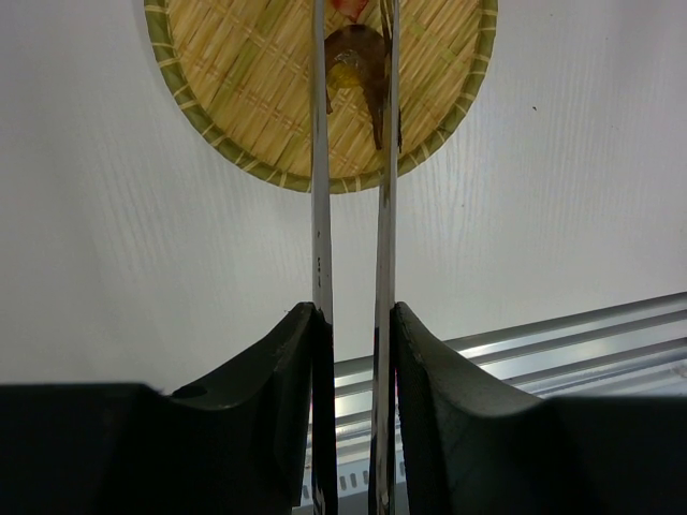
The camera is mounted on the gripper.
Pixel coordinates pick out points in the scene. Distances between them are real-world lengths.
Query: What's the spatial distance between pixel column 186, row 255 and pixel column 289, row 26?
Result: 14.8cm
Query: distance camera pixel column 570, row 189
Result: 29.5cm
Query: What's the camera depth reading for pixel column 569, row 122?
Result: 27.6cm
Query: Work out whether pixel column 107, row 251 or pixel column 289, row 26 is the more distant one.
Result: pixel column 107, row 251
